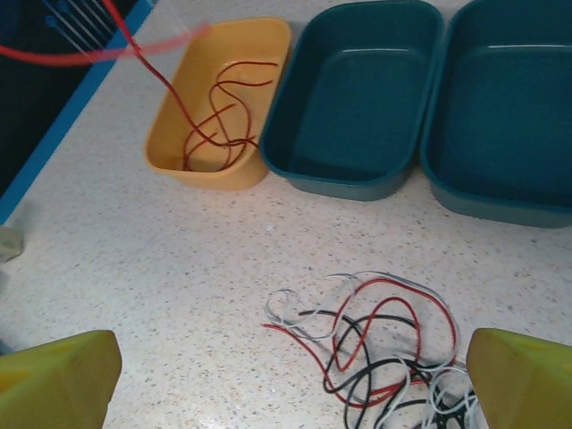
1. Which is closer: pixel <106, 39>, the orange tub at <215, 174>? Answer in JSON.
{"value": "orange tub at <215, 174>"}
2. I need to know which of pixel <496, 265> and pixel <338, 138> is farther from the camera. Answer in JSON.
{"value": "pixel <338, 138>"}
3. Looking at this photo, what's the depth of pixel <410, 92> (mm)? Answer in JSON.
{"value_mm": 419}
4. At what distance from the camera does pixel <377, 16> appear (mm)? Answer in JSON.
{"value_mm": 423}
5. Can you tell how far pixel <182, 82> is from the camera (mm)? Answer in JSON.
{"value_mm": 488}
6. Would you say pixel <173, 286> lies more than 180 mm from where the camera is? Answer in JSON.
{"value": true}
